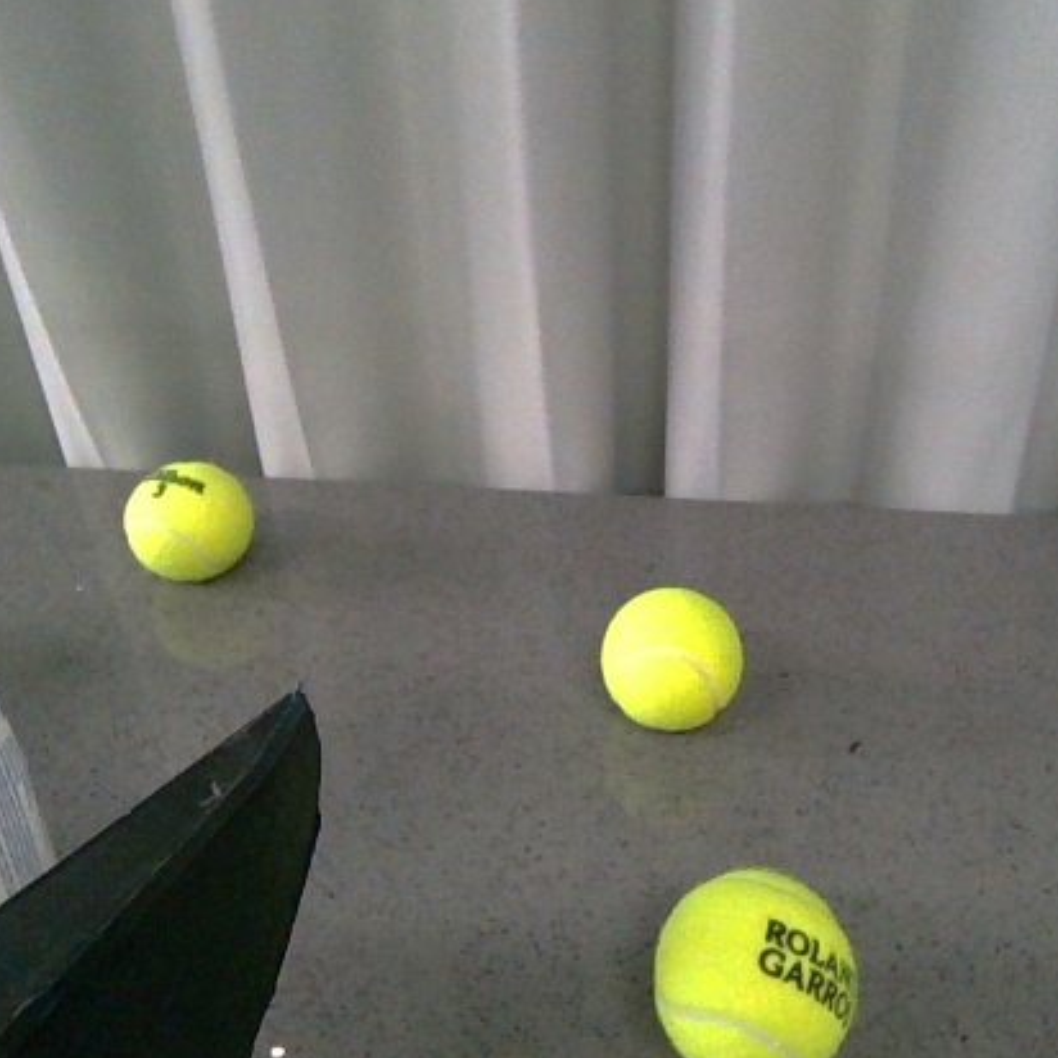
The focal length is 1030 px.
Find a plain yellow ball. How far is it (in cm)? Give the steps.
Pixel: (191, 520)
Edges: (188, 463), (188, 581)
Size in pixels = 581 - 463 = 118 px
Physical size: about 6.7 cm
Depth = focal length * physical size / size in pixels = 1030 * 6.7 / 118 = 58.5 cm
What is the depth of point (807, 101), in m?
0.560
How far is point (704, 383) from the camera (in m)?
0.645
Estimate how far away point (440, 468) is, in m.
0.736
